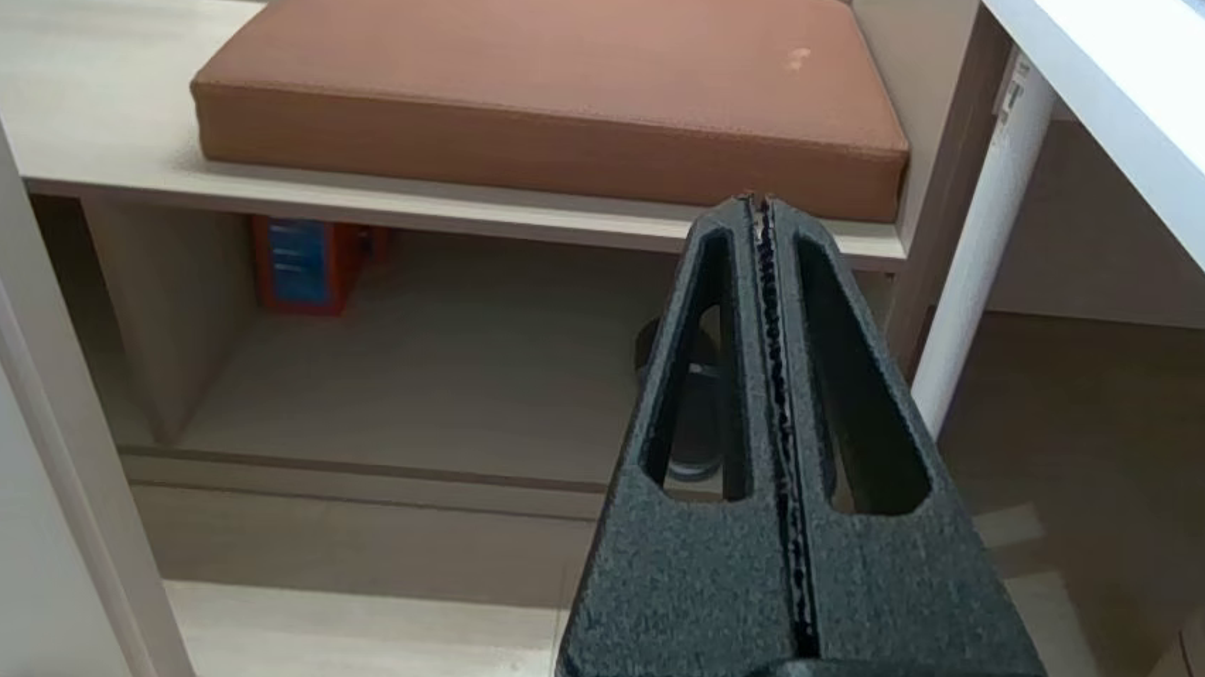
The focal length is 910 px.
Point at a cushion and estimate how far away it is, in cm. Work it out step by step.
Location: (550, 67)
Opposite edges: (223, 47), (895, 109)
Size in the image = √((895 − 223)² + (109 − 47)²) = 675 px
Real size ≈ 66.4 cm
Depth = focal length × real size / size in the image = 910 × 66.4 / 675 = 89.5 cm
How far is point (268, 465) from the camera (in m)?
1.051
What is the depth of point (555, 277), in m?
1.320
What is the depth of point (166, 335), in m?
0.987
